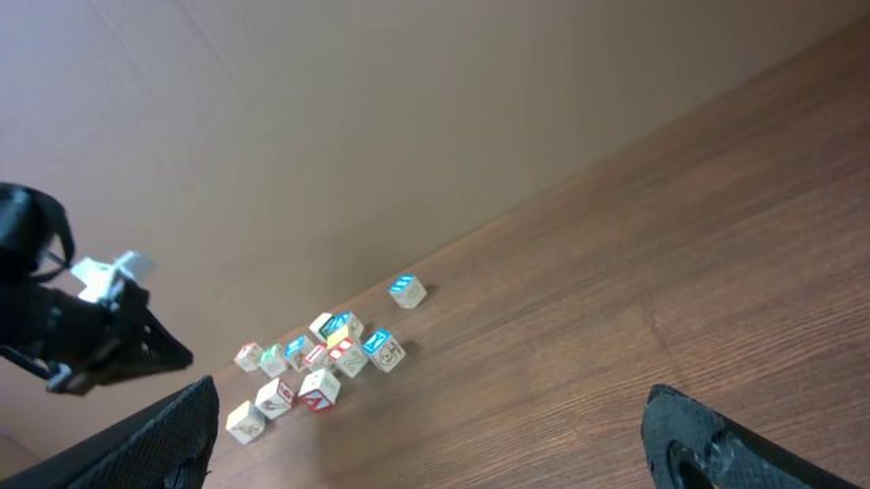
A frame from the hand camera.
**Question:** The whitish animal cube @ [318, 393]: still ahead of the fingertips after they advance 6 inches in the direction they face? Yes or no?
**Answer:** yes

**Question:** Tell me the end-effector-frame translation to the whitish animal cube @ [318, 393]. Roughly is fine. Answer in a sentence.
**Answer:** Move the gripper 5 inches left, 10 inches down and 11 inches forward.

